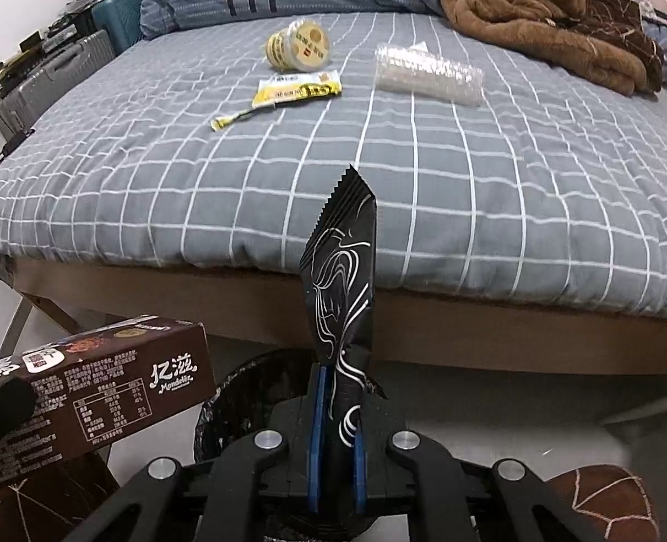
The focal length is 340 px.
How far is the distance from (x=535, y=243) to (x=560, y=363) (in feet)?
0.839

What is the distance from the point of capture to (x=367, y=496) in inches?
2.41

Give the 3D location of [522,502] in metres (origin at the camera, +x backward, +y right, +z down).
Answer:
(-0.051, 0.040, 0.048)

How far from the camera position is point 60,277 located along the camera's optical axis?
47.1 centimetres

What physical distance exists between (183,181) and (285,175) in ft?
0.349

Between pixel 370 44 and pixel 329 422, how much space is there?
26.08 inches

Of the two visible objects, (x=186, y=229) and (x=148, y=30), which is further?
(x=148, y=30)

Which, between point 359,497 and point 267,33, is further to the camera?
point 267,33

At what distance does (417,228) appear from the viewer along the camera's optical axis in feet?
0.848

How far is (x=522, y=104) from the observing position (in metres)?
0.375

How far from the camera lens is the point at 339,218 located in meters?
0.115

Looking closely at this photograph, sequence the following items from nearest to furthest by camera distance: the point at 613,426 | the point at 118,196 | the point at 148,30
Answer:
the point at 118,196 < the point at 613,426 < the point at 148,30

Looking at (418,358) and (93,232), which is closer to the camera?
(93,232)

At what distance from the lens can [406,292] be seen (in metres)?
0.321

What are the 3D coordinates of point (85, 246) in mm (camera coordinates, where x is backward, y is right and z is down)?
(-333, -303, -35)

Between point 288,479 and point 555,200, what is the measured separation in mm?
308

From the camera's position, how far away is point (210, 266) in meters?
0.302

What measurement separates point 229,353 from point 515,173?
68.6 cm

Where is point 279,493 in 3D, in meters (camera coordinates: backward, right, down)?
(-0.062, -0.012, 0.048)

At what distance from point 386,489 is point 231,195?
10.79 inches

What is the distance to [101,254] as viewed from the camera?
1.096 feet

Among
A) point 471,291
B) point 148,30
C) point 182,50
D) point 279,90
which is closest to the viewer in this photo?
point 471,291

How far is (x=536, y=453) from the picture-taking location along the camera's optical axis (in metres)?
0.552
